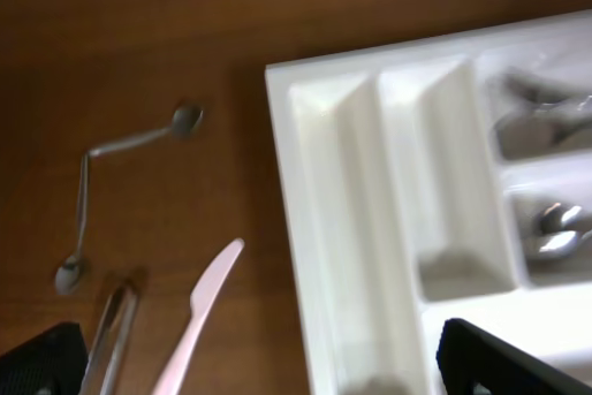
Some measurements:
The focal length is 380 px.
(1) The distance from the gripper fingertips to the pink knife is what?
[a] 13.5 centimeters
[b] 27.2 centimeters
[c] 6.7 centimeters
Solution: b
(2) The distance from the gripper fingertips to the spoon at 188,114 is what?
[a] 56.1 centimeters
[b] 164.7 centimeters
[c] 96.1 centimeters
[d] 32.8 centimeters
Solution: d
